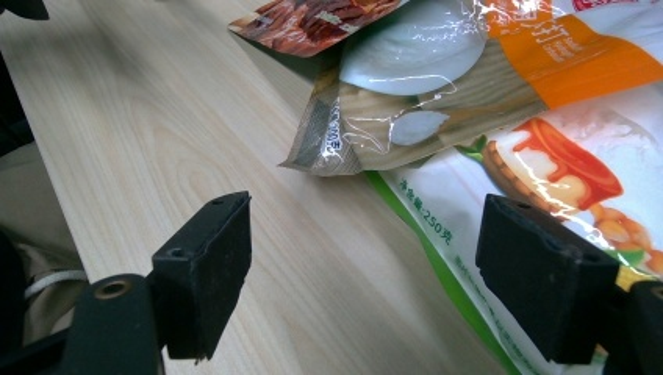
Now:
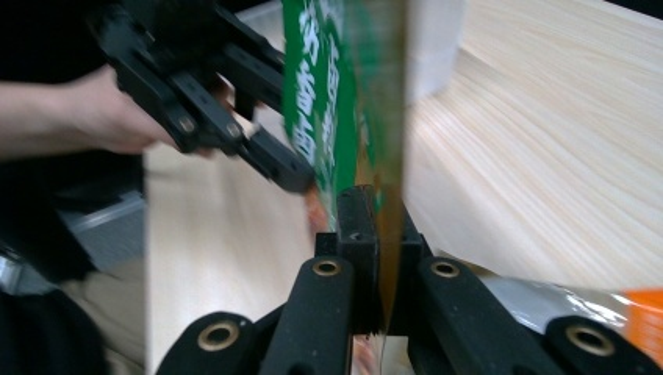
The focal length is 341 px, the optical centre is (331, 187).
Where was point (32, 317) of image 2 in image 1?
out of view
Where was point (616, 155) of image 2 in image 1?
out of view
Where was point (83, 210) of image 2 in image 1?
out of view
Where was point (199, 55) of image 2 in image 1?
out of view
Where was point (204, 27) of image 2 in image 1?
out of view
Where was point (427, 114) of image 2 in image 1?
out of view
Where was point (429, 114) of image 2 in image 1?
out of view
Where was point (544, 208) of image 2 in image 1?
out of view
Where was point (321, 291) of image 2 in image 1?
on the gripper
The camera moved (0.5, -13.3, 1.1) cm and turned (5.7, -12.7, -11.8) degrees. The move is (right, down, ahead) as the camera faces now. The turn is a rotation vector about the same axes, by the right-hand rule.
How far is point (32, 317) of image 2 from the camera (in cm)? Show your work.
Match in image 1: out of view, so can't triangulate
Depth by eye ~ 30.8 cm
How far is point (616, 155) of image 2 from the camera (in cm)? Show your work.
Match in image 1: out of view, so can't triangulate
Depth by eye ~ 27.8 cm
